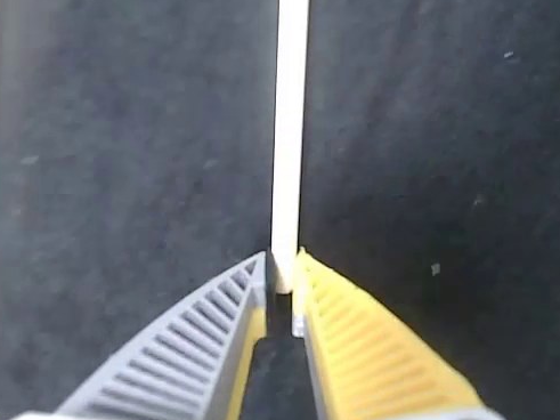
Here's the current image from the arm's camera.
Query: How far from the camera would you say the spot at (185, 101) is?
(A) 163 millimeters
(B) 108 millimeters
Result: (B)
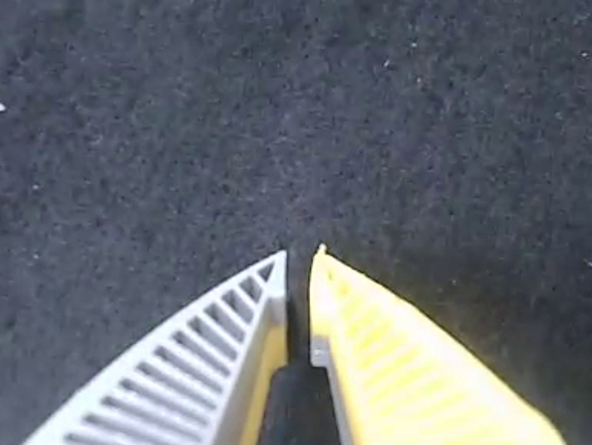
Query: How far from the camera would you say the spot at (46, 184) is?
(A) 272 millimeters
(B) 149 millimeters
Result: (B)
